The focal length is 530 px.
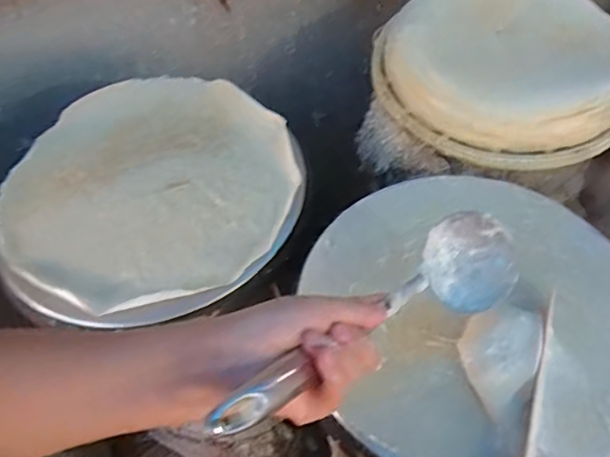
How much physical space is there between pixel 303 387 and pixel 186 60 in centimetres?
90.4

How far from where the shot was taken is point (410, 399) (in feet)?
1.648

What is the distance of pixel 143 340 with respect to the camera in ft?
1.117

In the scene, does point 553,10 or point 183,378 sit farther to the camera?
point 553,10

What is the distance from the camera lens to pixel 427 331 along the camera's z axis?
0.548m

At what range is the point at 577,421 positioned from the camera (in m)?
0.480

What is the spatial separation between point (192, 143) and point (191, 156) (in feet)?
0.075

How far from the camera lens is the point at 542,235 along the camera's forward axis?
1.974 feet

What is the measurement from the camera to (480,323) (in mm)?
535

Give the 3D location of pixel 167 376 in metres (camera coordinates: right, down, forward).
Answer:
(-0.078, 0.085, 0.319)

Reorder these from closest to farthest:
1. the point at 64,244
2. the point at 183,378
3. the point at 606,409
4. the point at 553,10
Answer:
the point at 183,378 → the point at 606,409 → the point at 64,244 → the point at 553,10

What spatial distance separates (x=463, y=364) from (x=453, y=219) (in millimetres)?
145

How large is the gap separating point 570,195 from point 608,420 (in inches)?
18.01

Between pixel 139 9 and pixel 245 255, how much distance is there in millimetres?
603

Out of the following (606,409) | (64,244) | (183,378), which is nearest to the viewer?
(183,378)

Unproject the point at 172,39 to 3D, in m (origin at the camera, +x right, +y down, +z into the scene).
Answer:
(-0.257, -0.368, 1.048)

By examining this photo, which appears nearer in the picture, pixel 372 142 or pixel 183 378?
pixel 183 378

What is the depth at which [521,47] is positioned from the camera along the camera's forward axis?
0.777 metres

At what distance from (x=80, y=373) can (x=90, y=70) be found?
846 mm

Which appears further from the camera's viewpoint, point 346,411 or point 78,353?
point 346,411

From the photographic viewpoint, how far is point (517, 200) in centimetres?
63.3

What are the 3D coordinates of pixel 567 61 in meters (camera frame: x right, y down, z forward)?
(0.386, -0.246, 0.745)

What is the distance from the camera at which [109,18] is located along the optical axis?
0.980 metres
